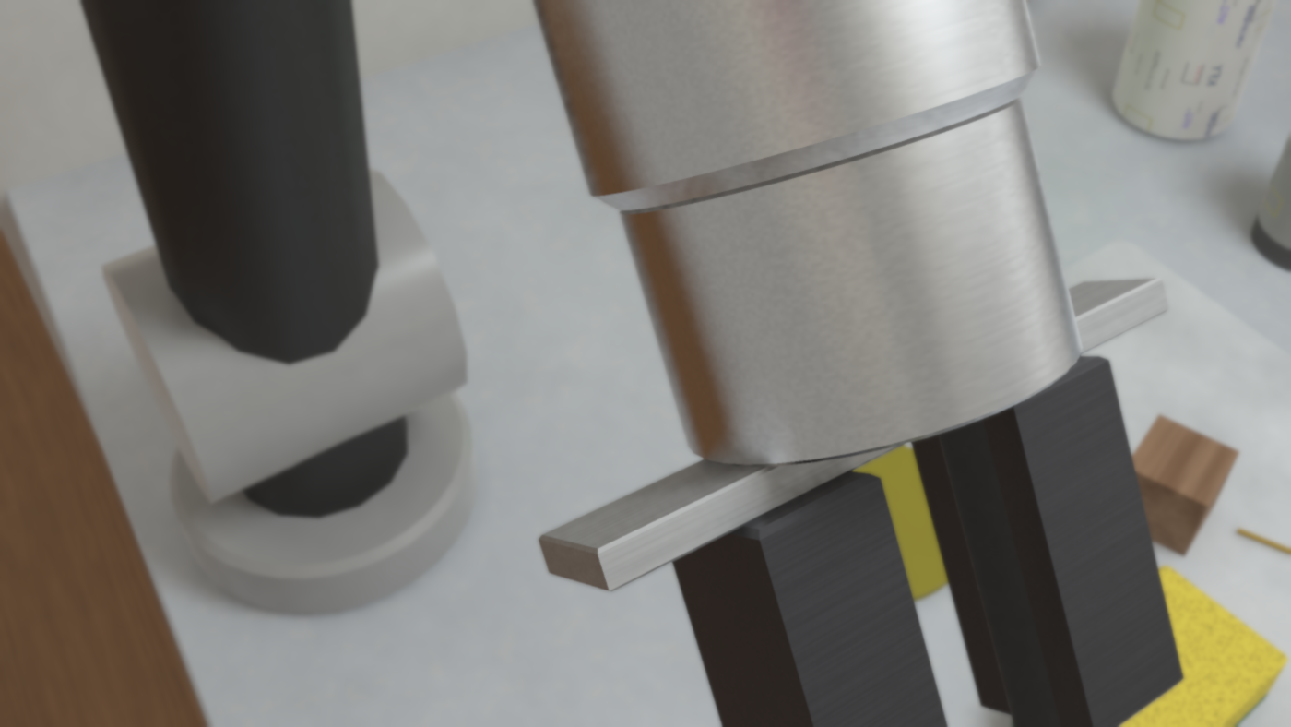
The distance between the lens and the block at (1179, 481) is 63 cm.
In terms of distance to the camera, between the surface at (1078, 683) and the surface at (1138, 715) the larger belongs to the surface at (1138, 715).
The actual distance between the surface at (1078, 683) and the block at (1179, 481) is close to 45 cm.
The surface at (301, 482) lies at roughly 61 cm from the camera.
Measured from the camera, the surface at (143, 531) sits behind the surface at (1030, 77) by 48 cm.
